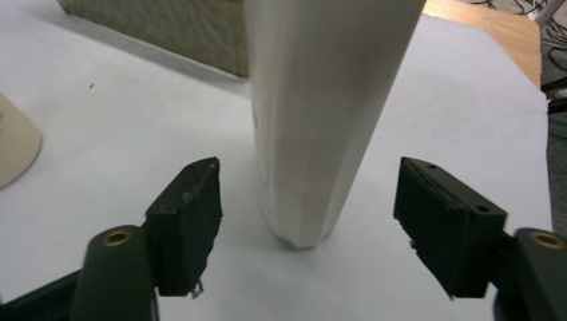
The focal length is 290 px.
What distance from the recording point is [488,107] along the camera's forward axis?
10.35 inches

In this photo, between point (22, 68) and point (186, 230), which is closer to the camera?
point (186, 230)

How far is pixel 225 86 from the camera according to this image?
27.4cm

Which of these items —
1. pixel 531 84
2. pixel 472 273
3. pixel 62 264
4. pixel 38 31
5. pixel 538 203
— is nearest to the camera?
pixel 472 273

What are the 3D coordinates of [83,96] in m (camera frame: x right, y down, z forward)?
(-0.183, -0.058, 0.265)

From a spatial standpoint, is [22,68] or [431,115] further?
[22,68]

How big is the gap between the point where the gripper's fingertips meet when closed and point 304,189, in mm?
23

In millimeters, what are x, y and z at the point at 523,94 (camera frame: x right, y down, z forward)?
(228, -62, 273)

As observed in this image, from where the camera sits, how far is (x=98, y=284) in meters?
0.054

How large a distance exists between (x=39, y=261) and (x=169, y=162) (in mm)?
101

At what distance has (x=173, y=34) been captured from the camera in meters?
0.273

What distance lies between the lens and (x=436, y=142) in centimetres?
24.1

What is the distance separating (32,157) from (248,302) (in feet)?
0.657

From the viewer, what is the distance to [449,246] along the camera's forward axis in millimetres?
72

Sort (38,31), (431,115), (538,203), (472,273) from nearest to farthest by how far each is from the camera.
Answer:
(472,273), (538,203), (431,115), (38,31)

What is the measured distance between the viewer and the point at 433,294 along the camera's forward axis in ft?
0.583

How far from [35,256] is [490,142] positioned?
0.347 m

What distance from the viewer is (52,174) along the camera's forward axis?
220 millimetres

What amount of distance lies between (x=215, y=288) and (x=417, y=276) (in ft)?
0.417

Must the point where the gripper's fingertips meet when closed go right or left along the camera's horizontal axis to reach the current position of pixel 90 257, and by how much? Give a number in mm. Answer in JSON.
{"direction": "left", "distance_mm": 49}

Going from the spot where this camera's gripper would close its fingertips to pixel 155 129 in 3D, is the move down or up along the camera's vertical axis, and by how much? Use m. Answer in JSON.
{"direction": "up", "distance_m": 0.033}

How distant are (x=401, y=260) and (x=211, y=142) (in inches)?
6.50

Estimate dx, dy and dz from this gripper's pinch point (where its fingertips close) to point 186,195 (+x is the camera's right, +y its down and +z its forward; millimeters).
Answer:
(-34, 3, -37)

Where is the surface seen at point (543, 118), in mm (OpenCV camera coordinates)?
(232, -37, 257)

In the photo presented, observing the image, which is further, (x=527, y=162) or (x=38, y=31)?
(x=38, y=31)

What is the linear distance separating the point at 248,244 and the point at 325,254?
5.2cm

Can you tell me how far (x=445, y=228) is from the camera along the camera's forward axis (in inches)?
2.90
